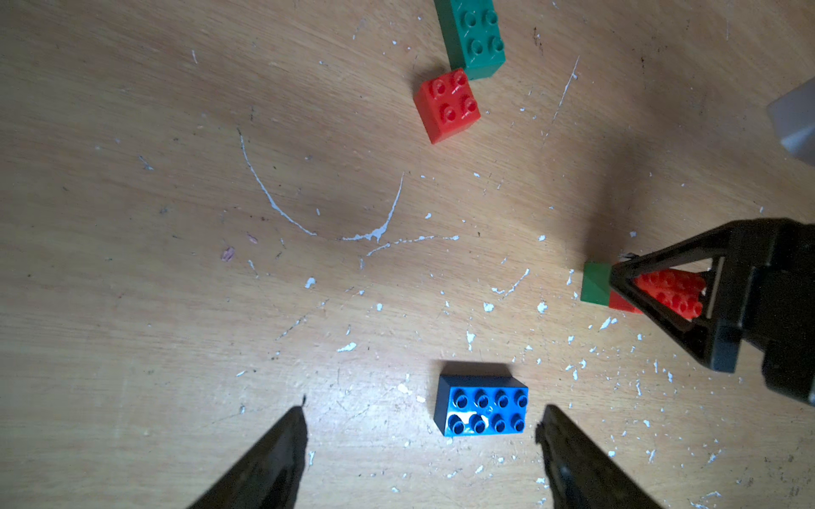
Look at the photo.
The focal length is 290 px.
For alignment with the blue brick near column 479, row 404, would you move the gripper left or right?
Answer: right
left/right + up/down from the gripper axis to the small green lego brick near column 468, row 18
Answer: right by 1.4 inches / up by 5.3 inches
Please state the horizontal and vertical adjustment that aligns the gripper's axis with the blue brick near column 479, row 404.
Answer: right by 1.8 inches / down by 3.4 inches
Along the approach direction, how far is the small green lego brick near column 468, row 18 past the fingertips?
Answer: 6.9 inches
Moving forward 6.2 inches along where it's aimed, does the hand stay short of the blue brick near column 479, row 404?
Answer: no
